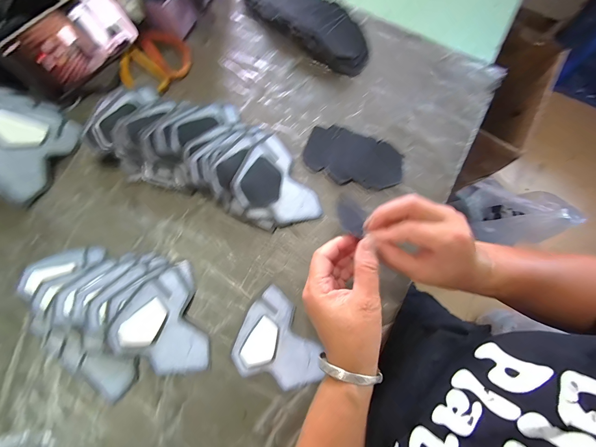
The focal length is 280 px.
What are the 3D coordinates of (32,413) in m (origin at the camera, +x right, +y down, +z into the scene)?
(-0.308, 0.221, 0.323)

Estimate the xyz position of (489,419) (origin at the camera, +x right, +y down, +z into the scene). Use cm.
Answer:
(13.6, 13.9, 19.7)

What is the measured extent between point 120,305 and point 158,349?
70 mm

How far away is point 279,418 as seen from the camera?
0.32 meters

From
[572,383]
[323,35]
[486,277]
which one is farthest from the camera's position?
[323,35]

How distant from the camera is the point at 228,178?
1.131ft

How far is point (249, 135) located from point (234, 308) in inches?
9.02

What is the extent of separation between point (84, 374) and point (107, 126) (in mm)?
312

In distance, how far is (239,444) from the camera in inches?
12.36

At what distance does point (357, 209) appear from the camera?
37.8 cm

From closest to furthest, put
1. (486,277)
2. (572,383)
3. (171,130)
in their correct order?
(572,383) < (486,277) < (171,130)

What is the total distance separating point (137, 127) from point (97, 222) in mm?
142

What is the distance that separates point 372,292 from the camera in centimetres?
23.8

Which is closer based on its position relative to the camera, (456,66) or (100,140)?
(100,140)

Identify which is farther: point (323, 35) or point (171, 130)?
point (323, 35)

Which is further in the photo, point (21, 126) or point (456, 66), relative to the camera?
point (456, 66)

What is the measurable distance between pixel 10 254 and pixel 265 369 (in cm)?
37.0

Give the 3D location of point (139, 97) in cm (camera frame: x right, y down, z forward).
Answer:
(-22.3, -17.7, 39.1)

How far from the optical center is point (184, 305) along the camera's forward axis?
35.0 cm

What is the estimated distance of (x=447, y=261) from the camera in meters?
0.24

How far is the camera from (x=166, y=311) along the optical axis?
34.1 centimetres

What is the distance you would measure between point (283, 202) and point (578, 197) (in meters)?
1.81

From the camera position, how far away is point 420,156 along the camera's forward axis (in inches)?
15.68
